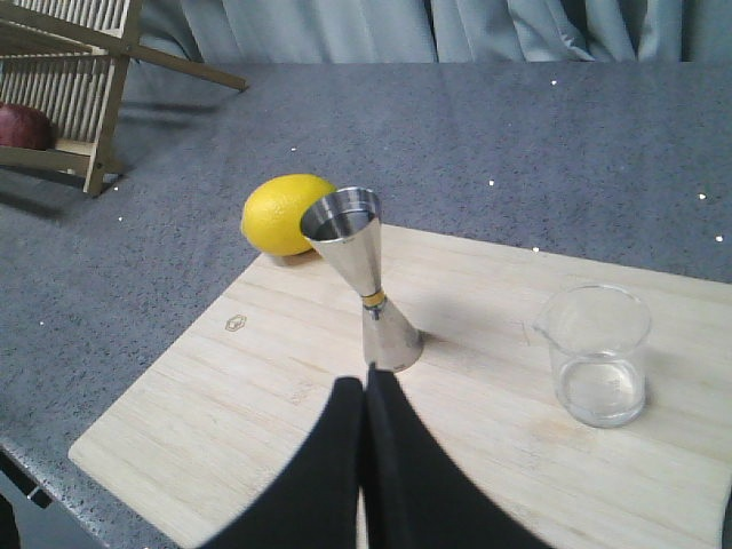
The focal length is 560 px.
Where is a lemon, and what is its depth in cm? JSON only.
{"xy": [278, 203], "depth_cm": 44.4}
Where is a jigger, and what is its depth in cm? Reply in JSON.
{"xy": [341, 225], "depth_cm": 32.3}
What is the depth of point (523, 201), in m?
0.481
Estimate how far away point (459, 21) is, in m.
0.679
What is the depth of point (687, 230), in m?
0.406
